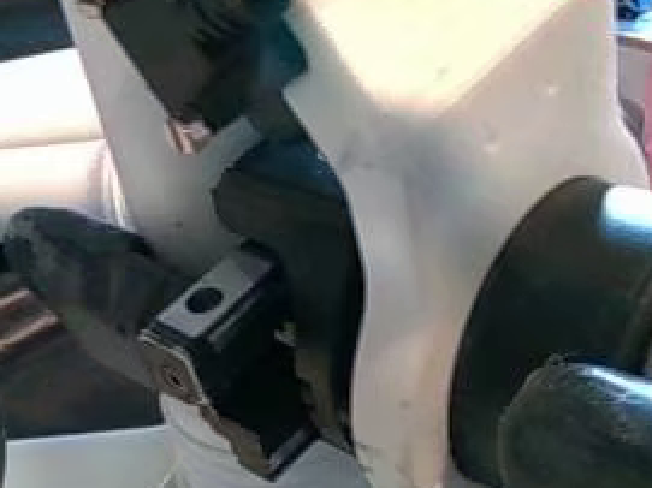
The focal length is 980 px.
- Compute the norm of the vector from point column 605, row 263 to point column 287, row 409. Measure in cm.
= 6.2
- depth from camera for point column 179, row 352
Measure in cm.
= 15.1
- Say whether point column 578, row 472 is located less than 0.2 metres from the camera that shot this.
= Yes
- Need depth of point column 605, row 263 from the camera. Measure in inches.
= 5.2
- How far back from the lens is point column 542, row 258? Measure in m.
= 0.136
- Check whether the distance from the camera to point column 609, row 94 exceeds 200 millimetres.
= No
